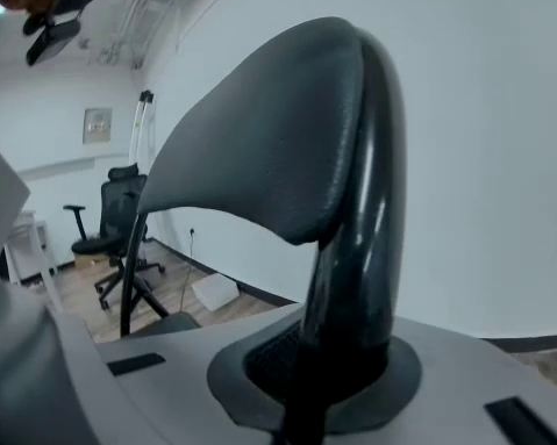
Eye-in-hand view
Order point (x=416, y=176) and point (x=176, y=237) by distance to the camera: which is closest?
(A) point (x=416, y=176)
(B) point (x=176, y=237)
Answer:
(A)
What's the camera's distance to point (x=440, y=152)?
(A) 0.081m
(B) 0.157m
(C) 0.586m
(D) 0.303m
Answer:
(D)
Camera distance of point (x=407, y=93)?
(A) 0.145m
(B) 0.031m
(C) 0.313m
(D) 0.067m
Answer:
(C)
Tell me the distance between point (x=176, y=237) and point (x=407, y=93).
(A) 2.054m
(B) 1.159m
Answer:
(A)
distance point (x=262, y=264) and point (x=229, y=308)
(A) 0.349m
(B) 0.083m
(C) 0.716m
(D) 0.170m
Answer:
(A)
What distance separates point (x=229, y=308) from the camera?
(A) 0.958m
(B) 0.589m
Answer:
(A)
